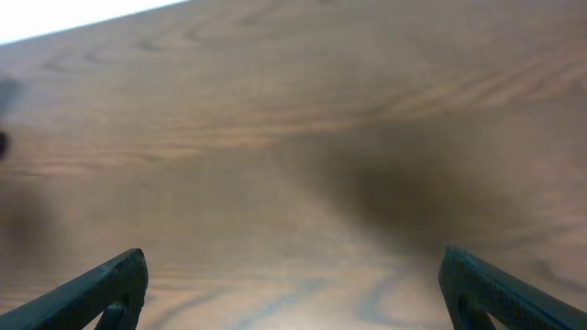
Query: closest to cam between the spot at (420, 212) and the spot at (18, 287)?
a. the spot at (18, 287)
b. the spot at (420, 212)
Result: b. the spot at (420, 212)
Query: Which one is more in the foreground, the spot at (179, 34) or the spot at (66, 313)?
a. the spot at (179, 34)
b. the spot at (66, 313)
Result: b. the spot at (66, 313)
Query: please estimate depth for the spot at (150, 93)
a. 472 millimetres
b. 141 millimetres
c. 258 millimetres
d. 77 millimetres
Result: a. 472 millimetres
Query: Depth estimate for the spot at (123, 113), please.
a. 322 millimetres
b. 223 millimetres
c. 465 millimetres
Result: c. 465 millimetres
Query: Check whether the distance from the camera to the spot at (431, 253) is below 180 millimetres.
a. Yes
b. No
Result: b. No
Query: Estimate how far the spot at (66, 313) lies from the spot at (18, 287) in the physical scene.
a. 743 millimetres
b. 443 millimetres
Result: b. 443 millimetres
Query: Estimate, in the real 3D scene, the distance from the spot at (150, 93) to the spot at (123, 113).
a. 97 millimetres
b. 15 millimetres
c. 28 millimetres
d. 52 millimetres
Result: d. 52 millimetres
